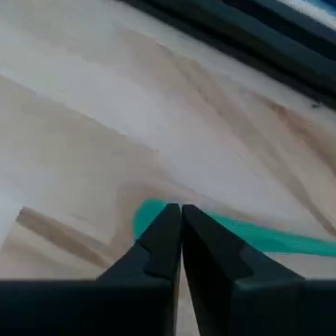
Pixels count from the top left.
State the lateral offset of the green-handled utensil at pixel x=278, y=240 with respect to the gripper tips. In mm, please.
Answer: 43 mm to the right
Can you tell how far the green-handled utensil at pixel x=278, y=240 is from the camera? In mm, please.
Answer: roughly 134 mm
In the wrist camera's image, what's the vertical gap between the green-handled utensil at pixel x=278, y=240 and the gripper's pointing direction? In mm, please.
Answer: 21 mm down
